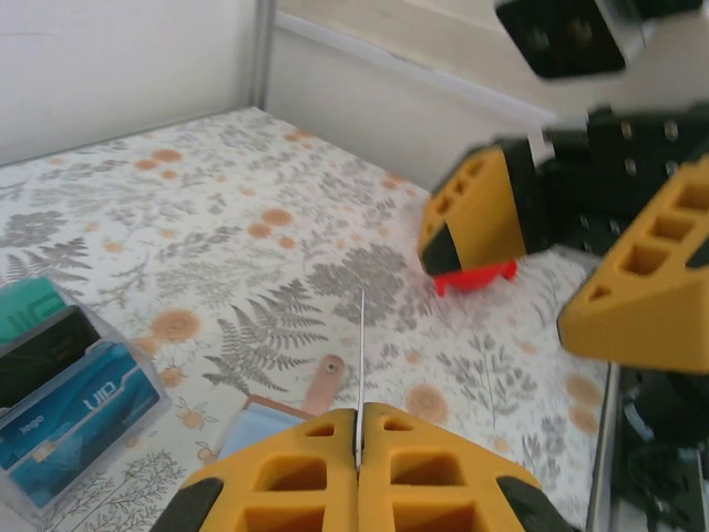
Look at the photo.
1. Say whether the surface at [116, 444] sits closer to the lens than the surface at [541, 368] does. Reply YES or NO.
YES
2. How far from the camera would you say the surface at [517, 42] is? Use mm.
170 mm
3. Tell me how much more distant the surface at [274, 292] is than the surface at [339, 431]. Use mm.
379 mm
4. how far away is the surface at [582, 115] from the surface at [541, 368]
Use mm.
418 mm
5. Please report the distance between the lens and the surface at [466, 251]. Use mm.
200 mm
6. What's the straight distance from the surface at [339, 431] over to the surface at [466, 251]? Use mm.
138 mm
7. In this picture, how far from the camera is the surface at [582, 115]? Use mm.
655 mm
8. I need the actual distance from the surface at [274, 292] to the surface at [116, 444], not the on-screen one. Use mm.
204 mm
